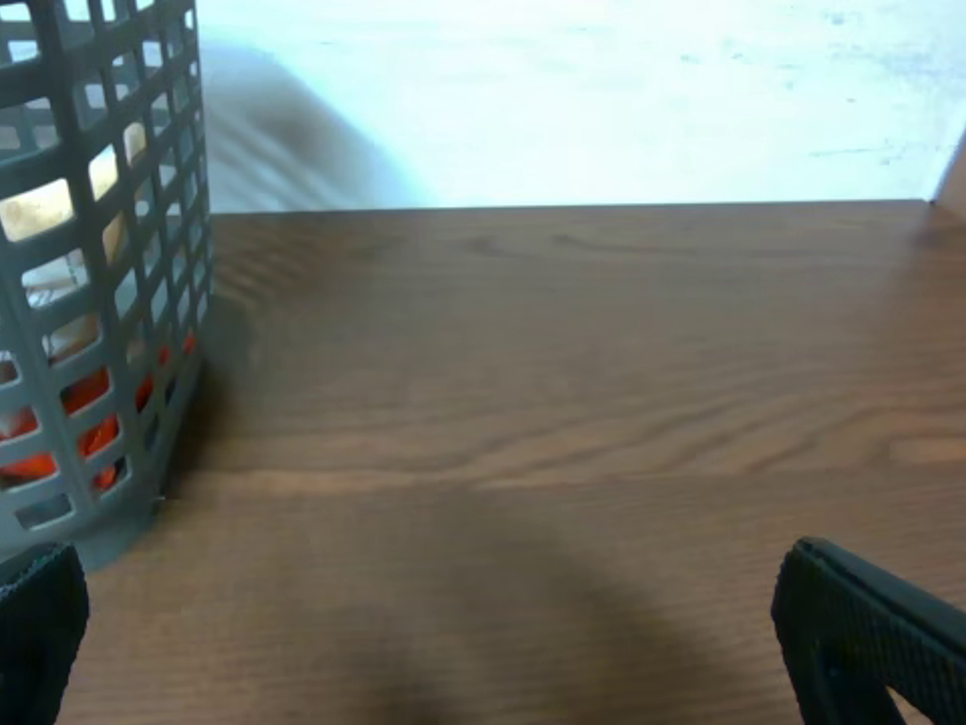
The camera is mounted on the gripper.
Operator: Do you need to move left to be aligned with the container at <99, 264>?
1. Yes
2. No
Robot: 1. Yes
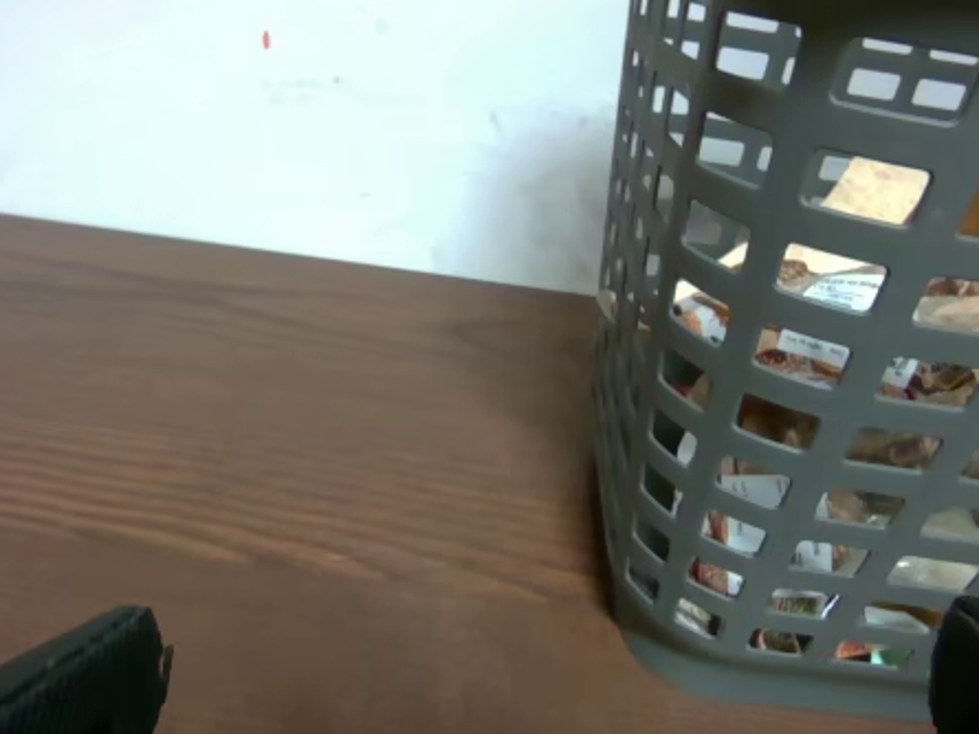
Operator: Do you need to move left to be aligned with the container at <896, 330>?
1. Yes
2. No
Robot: 2. No
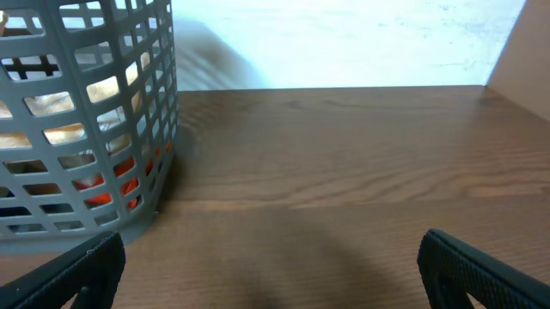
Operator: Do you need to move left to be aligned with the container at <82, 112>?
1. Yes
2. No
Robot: 1. Yes
